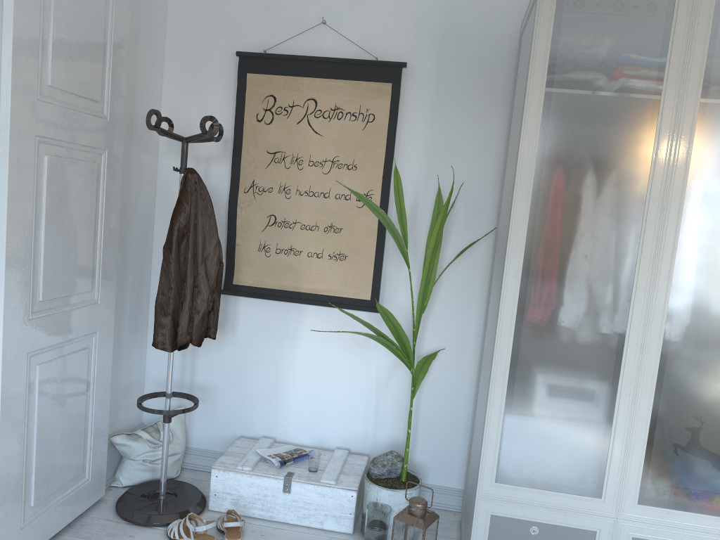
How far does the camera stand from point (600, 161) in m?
4.58

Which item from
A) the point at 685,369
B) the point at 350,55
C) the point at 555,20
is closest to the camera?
the point at 350,55

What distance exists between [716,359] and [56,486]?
11.3 ft

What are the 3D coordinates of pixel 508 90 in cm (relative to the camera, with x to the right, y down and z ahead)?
(66, -84, 275)

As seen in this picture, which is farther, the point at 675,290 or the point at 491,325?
the point at 675,290

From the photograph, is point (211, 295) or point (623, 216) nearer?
point (211, 295)

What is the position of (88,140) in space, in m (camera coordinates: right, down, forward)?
(-1.00, -0.52, 2.29)

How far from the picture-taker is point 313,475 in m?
2.68

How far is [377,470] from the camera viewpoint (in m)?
2.61

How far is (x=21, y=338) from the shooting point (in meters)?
2.05

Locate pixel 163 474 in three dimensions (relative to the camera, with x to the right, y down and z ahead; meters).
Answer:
(-0.85, 0.83, 2.68)

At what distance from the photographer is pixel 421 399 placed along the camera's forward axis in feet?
9.67

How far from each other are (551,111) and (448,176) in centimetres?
249

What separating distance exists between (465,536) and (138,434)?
153 centimetres

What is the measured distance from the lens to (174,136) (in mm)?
2480

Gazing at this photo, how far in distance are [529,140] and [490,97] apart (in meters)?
0.80

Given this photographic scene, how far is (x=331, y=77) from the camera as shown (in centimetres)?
282

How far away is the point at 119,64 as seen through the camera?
2434mm

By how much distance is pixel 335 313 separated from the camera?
9.73 ft

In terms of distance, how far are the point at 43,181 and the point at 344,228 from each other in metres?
1.28

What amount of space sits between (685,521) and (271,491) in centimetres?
158

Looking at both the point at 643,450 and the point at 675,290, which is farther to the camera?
the point at 675,290

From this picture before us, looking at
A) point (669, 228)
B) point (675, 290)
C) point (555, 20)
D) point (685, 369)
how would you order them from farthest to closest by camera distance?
point (555, 20) → point (675, 290) → point (685, 369) → point (669, 228)
